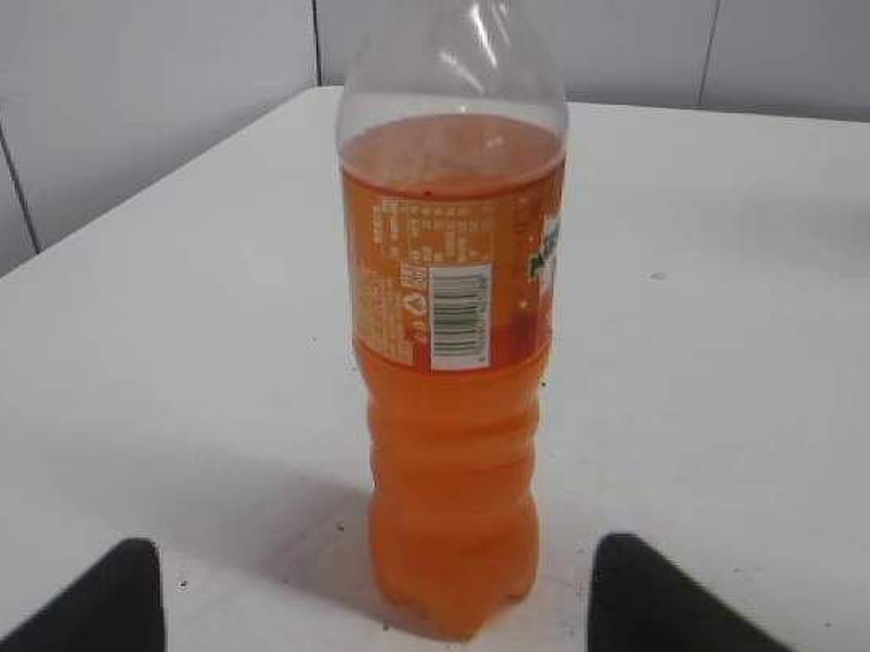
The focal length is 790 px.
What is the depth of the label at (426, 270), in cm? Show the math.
Real size ≈ 5.7 cm
Edge pixels: (350, 273), (554, 266)
Size in the image = sqrt((554 - 350)^2 + (273 - 266)^2) = 204 px
Depth = focal length * real size / size in the image = 790 * 5.7 / 204 = 22.1 cm
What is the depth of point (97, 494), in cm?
34.4
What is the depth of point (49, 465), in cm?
36.2
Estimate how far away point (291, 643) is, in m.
0.276
